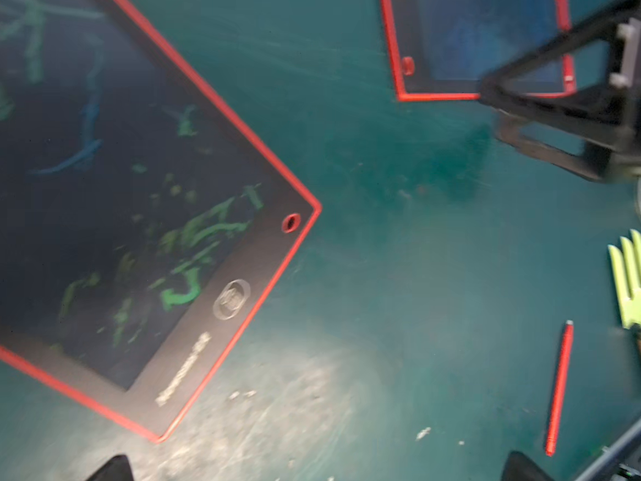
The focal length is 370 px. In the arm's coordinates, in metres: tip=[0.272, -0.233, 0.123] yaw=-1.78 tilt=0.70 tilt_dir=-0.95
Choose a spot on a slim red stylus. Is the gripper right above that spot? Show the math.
Slim red stylus: at (568, 333)
Spot straight below the gripper: (213, 359)
Offset right in the picture ≈ 0.327 m
Offset up in the picture ≈ -0.018 m, ignoring height (the point only appears above the landing spot because of the viewpoint)
Picture right, in the arm's axes = (cos(yaw), sin(yaw)) = (cos(-1.78), sin(-1.78)) = (-0.208, -0.978)
Picture up, in the arm's axes = (-sin(yaw), cos(yaw)) = (0.978, -0.208)
Move = offset right × picture right + offset up × picture up = 0.327 × (-0.208, -0.978) + (-0.018) × (0.978, -0.208) = (-0.086, -0.316) m
New position = tip + move = (0.272, -0.233) + (-0.086, -0.316) = (0.186, -0.549) m
Distance to move = √((-0.086)² + (-0.316)²) = 0.327 m
Lined up (within 0.02 m)? 0.327 ≥ 0.02, so no
